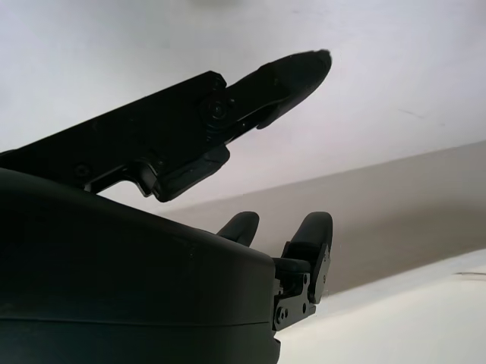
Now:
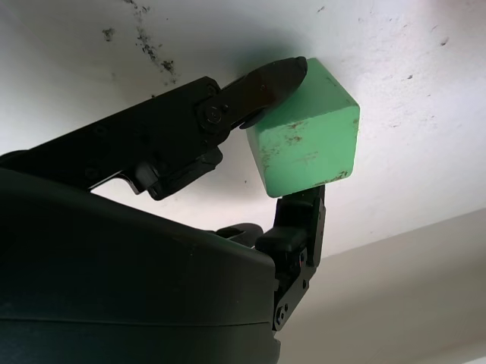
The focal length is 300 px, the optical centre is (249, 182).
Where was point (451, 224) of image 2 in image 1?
[354, 177]
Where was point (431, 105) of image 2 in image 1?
out of view
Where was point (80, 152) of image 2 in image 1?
on the gripper
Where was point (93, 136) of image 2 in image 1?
on the gripper
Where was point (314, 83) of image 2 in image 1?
out of view
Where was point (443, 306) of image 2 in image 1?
[340, 244]
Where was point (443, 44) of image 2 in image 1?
out of view
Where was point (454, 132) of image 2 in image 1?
[342, 43]
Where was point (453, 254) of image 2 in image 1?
[353, 201]
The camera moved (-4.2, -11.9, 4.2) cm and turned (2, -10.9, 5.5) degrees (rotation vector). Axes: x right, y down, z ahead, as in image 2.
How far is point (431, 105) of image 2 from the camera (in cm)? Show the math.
Same point in image 1: out of view, so can't triangulate
Depth ≈ 23.8 cm
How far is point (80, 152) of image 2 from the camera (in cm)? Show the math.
Same point in image 1: it moves with the camera, so can't triangulate
Depth ≈ 7.0 cm
